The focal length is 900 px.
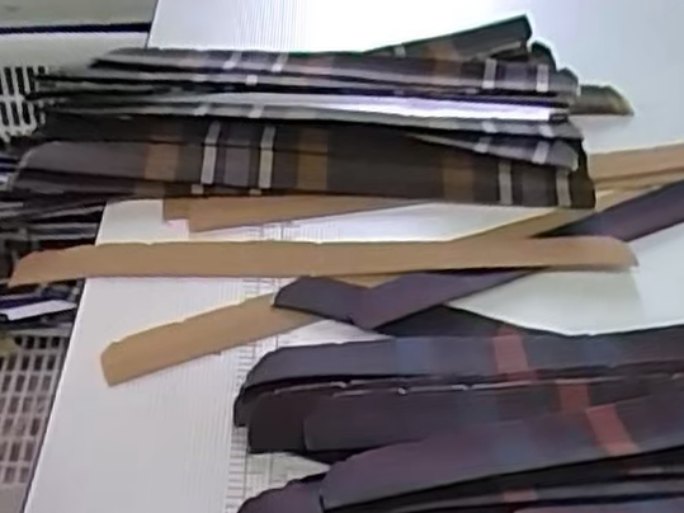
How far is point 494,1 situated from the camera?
0.60 metres

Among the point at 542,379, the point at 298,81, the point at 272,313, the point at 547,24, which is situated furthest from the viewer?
the point at 547,24

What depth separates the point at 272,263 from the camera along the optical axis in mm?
381

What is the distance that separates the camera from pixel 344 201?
407 millimetres

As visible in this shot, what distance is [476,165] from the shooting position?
1.356 feet

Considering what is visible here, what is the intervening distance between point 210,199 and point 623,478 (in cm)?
21.1

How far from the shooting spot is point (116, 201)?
0.40 meters

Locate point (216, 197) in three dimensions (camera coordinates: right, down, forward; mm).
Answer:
(-57, -27, 403)

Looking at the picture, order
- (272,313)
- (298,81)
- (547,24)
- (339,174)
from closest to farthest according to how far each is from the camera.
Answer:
1. (272,313)
2. (339,174)
3. (298,81)
4. (547,24)

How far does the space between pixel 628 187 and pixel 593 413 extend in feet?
0.50

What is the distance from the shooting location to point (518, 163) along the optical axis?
0.41 meters

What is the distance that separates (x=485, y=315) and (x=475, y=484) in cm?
8.9

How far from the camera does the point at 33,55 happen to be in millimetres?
733

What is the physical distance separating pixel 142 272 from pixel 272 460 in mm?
109

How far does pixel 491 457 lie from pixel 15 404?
1.417ft

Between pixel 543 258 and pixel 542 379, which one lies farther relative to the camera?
pixel 543 258

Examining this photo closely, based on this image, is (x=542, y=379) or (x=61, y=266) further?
(x=61, y=266)

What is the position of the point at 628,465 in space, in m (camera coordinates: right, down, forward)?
(0.093, 0.068, 0.295)

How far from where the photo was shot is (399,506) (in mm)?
280

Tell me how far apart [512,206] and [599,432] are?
0.448 feet

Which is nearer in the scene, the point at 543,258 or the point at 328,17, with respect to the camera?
the point at 543,258

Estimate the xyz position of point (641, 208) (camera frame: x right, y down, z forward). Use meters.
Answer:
(0.136, -0.022, 0.412)

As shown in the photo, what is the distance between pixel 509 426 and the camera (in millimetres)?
303
